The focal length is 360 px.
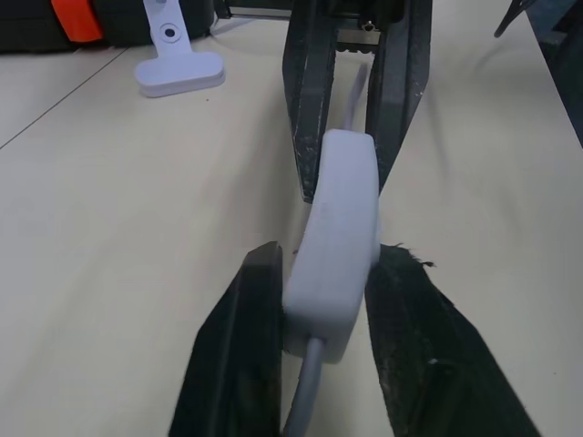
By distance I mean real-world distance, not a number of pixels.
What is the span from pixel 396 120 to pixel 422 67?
0.77 inches

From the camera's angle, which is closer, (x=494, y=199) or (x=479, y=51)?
(x=494, y=199)

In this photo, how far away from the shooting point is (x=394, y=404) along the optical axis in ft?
0.23

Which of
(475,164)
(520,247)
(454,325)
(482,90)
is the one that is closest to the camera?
(454,325)

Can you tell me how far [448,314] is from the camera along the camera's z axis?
66mm

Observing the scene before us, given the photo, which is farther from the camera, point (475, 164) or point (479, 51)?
point (479, 51)

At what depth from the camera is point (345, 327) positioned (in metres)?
0.07

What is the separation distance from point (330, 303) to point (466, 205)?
163 millimetres

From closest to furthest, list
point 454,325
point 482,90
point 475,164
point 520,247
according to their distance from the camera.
1. point 454,325
2. point 520,247
3. point 475,164
4. point 482,90

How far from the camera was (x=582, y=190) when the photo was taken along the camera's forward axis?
20.7 cm

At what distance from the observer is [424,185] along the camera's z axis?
8.38 inches

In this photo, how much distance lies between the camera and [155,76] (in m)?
0.28

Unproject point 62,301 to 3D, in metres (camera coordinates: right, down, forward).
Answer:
(-0.110, 0.039, 0.171)

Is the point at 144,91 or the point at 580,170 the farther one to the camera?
the point at 144,91

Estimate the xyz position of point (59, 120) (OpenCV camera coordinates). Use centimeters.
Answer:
(-17.7, -7.6, 27.2)

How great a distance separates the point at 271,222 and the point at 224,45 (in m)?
0.22

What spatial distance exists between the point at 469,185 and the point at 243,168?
0.14 m

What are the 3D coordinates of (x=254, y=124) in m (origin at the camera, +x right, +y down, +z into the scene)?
(-0.026, -0.068, 0.256)

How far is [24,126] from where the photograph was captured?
0.27 metres

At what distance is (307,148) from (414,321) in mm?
57

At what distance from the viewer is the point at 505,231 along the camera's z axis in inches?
7.45

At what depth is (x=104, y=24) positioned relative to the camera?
1.049ft

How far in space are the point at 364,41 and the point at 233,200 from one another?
0.384ft
